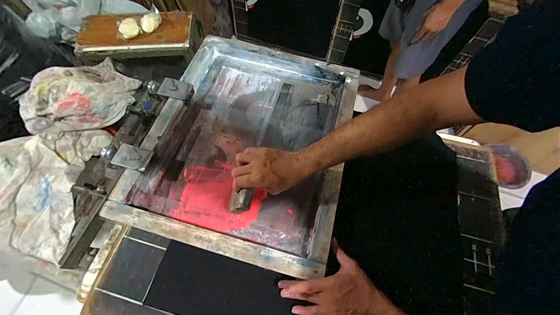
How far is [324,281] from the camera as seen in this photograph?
42.5 centimetres

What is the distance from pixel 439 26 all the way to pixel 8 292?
84.28 inches

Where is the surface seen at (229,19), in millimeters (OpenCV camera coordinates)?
(-384, -1045, 1788)

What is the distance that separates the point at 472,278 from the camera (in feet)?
1.569

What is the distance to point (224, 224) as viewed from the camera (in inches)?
20.08

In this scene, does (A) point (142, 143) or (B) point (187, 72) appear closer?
(A) point (142, 143)

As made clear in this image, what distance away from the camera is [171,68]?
1.281 meters

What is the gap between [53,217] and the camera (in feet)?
1.729

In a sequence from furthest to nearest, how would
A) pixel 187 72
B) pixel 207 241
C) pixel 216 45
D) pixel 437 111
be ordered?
1. pixel 216 45
2. pixel 187 72
3. pixel 207 241
4. pixel 437 111

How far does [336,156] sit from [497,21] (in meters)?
1.395

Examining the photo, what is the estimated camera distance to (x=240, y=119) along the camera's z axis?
0.632m

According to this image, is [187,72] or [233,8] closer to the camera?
[187,72]

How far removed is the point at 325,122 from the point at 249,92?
0.231 metres

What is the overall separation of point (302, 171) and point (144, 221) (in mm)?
335

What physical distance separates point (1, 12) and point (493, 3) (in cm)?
211.8

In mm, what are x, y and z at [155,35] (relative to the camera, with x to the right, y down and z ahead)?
(-529, -518, 1002)

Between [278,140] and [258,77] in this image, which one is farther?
[258,77]

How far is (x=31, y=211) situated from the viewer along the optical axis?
526mm

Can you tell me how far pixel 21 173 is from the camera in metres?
0.489

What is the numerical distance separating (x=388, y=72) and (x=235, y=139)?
4.516ft

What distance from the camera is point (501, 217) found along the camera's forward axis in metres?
0.519

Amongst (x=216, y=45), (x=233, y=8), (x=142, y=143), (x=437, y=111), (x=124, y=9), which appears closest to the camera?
(x=437, y=111)

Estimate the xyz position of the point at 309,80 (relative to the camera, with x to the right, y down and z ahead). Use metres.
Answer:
(0.088, -0.228, 0.701)
